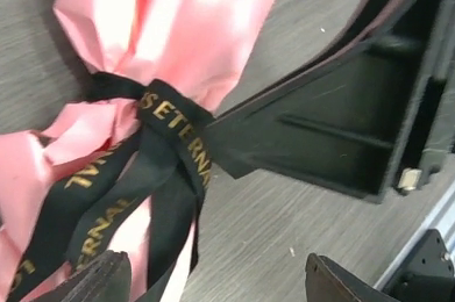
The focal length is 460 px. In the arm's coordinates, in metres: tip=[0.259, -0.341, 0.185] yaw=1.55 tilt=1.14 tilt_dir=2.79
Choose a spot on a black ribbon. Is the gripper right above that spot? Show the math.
Black ribbon: pixel (90, 203)
Going straight down, the gripper lands at: (62, 269)
Offset right in the image ~ -0.012 m (measured parallel to the ground, though from here the point appears right of the landing spot)
Offset up in the image ~ 0.030 m
Image right, in the arm's axes = (cos(yaw), sin(yaw)) = (cos(1.55), sin(1.55)) = (0.021, 1.000)
Image up, in the arm's axes = (-sin(yaw), cos(yaw)) = (-1.000, 0.021)
Move = offset right * image right + offset up * image up = -0.012 * (0.021, 1.000) + 0.030 * (-1.000, 0.021) = (-0.030, -0.011) m
Target = tip + move = (0.259, -0.341) + (-0.030, -0.011) = (0.229, -0.352) m
Length of the move = sqrt((-0.030)**2 + (-0.011)**2) = 0.032 m
Lined up (within 0.02 m)? 0.032 >= 0.02, so no
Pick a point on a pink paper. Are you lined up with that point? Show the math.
Pink paper: pixel (168, 4)
Going straight down, the gripper lands at: (62, 269)
Offset right in the image ~ 0.035 m
Offset up in the image ~ 0.159 m
Image right, in the arm's axes = (cos(yaw), sin(yaw)) = (cos(1.55), sin(1.55)) = (0.021, 1.000)
Image up, in the arm's axes = (-sin(yaw), cos(yaw)) = (-1.000, 0.021)
Move = offset right * image right + offset up * image up = 0.035 * (0.021, 1.000) + 0.159 * (-1.000, 0.021) = (-0.158, 0.038) m
Target = tip + move = (0.259, -0.341) + (-0.158, 0.038) = (0.101, -0.303) m
Length of the move = sqrt((-0.158)**2 + 0.038**2) = 0.163 m
Lined up (within 0.02 m)? 0.163 >= 0.02, so no
